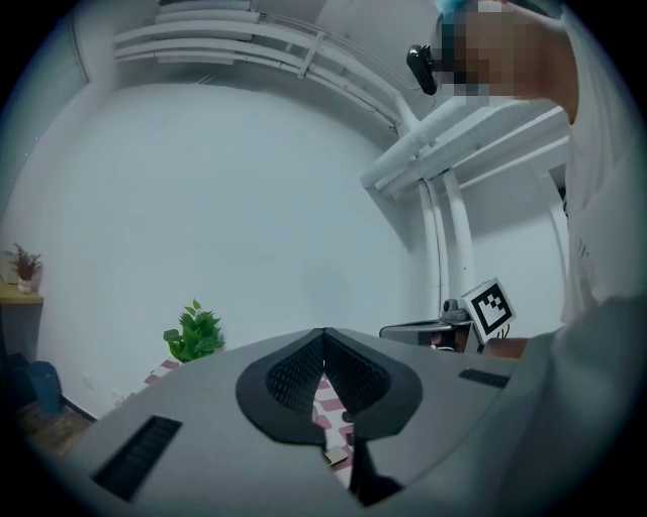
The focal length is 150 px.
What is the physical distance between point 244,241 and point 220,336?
1.441ft

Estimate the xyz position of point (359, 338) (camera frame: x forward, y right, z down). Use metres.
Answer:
(0.088, 0.023, 0.051)

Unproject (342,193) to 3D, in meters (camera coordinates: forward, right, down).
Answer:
(0.962, 0.134, -0.422)

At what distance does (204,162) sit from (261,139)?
14.52 inches

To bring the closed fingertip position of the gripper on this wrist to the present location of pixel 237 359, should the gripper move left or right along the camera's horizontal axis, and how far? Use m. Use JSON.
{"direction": "left", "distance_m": 0.051}

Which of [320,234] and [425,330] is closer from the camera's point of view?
[425,330]

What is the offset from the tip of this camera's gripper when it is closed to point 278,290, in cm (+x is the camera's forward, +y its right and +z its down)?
(58.0, -21.1, 10.3)

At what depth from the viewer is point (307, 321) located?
0.724m

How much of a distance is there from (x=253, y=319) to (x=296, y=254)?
36.8 centimetres

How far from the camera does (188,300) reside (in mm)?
514

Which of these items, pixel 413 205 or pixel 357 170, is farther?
pixel 413 205

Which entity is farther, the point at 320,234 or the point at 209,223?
the point at 320,234

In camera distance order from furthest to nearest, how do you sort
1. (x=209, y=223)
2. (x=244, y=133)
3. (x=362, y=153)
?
1. (x=362, y=153)
2. (x=244, y=133)
3. (x=209, y=223)

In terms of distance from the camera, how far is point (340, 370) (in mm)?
84

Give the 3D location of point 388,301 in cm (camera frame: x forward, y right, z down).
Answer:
(98.3, 46.0, 30.8)

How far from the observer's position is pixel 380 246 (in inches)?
40.59

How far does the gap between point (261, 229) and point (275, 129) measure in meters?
0.738

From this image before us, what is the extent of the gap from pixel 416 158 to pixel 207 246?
53.49 inches

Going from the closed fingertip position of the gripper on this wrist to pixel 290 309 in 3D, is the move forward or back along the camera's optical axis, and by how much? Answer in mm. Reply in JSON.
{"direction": "forward", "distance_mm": 589}

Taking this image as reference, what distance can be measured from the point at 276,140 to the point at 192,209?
0.657 meters

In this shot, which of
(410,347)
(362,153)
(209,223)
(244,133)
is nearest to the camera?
(410,347)

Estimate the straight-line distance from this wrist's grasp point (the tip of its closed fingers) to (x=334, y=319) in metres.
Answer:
0.735

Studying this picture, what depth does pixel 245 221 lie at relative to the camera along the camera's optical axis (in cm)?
67.3

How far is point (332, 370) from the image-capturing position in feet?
0.301

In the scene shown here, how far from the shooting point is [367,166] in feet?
3.784

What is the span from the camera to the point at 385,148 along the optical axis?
4.532 feet

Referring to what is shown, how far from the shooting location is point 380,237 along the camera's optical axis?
1.049m
